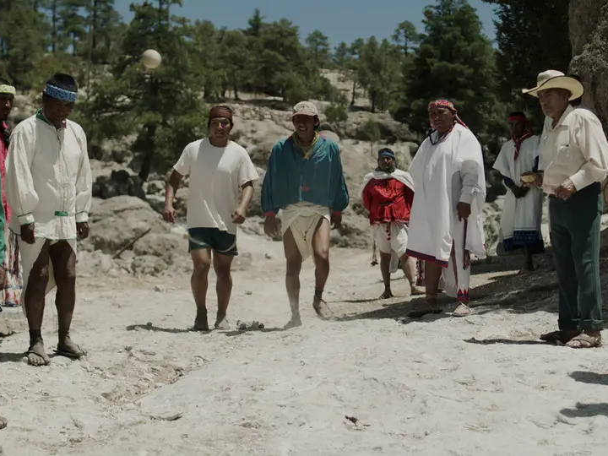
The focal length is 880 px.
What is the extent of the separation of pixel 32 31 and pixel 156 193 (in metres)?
37.7

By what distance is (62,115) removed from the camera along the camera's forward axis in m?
5.99

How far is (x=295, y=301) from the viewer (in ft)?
25.7

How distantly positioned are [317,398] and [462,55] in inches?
1609

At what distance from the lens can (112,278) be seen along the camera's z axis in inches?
509

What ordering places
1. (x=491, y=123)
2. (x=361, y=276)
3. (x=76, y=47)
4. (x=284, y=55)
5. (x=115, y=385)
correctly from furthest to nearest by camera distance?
(x=76, y=47), (x=284, y=55), (x=491, y=123), (x=361, y=276), (x=115, y=385)

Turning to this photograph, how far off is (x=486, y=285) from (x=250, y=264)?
5.73 meters

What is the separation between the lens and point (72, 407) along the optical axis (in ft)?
16.6

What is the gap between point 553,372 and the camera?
5.26m

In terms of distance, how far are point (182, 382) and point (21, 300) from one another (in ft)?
4.88

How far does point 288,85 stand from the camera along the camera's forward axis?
55731mm

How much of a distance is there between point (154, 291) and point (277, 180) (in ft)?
13.8

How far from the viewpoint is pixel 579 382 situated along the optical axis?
5.02m

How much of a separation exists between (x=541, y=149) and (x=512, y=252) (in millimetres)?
5199

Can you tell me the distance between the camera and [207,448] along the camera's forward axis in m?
4.27

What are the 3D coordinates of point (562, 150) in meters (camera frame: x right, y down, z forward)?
(1.69, -0.50, 5.73)

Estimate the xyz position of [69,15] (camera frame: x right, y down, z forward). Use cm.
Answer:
(-2033, -1844, 7736)

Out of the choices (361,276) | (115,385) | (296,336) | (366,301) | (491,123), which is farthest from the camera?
(491,123)

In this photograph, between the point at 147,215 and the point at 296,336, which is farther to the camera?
the point at 147,215

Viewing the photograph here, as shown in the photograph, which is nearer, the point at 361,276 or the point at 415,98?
the point at 361,276

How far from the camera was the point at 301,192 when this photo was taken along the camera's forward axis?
7695 mm

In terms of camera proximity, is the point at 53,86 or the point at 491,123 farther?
the point at 491,123

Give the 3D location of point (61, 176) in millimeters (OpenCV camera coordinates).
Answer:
(-1634, -344, 6001)
